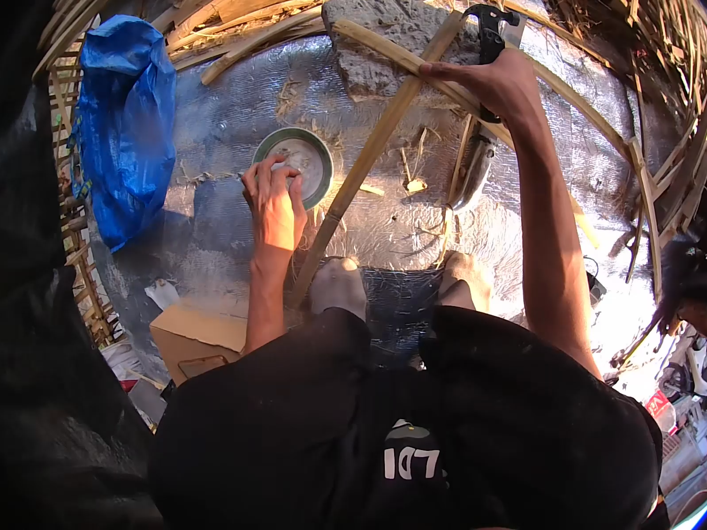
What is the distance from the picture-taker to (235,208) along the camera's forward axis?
441mm

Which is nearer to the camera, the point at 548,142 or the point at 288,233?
the point at 548,142

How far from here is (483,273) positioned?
410mm

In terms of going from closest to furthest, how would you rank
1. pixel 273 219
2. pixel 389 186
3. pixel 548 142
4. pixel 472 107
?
pixel 548 142 → pixel 472 107 → pixel 273 219 → pixel 389 186

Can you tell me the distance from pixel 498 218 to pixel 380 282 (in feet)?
0.732

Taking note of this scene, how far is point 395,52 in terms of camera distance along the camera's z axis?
0.239 meters

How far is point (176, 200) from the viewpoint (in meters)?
0.454

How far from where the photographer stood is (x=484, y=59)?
210 millimetres

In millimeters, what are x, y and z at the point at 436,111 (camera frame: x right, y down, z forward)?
(119, -226, 338)

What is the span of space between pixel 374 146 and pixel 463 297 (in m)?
0.254

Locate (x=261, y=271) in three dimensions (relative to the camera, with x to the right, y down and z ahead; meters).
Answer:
(-0.126, 0.010, 0.360)

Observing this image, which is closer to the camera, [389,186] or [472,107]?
[472,107]

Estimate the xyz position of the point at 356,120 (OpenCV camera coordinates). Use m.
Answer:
(0.002, -0.214, 0.362)

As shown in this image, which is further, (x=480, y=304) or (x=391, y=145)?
(x=480, y=304)

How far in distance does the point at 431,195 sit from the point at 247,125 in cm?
32.2

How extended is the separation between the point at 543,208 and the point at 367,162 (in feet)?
0.672

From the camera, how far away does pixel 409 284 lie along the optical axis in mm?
444

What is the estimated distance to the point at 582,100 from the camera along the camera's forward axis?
0.257 metres

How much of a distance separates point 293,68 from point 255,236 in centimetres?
27.2

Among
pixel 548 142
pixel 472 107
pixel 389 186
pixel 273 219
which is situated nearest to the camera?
pixel 548 142

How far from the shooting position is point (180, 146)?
0.399 meters

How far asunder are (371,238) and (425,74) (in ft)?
0.846

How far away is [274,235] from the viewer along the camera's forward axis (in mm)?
351
